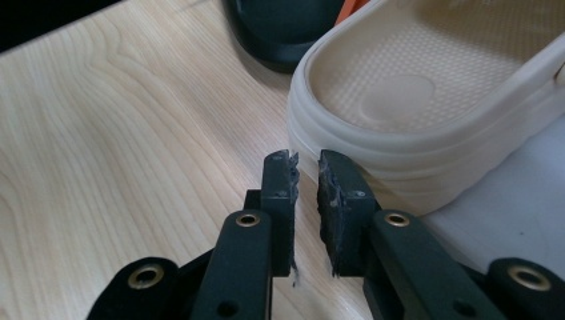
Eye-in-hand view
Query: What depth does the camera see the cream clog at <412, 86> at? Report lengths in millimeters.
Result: ~133 mm
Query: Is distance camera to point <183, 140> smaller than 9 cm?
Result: no
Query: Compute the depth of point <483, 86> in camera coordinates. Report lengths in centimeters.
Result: ~12.2 cm
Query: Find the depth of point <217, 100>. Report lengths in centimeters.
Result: ~20.6 cm
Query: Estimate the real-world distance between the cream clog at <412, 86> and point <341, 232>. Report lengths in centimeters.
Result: ~8.9 cm
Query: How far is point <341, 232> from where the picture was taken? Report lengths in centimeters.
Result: ~7.6 cm
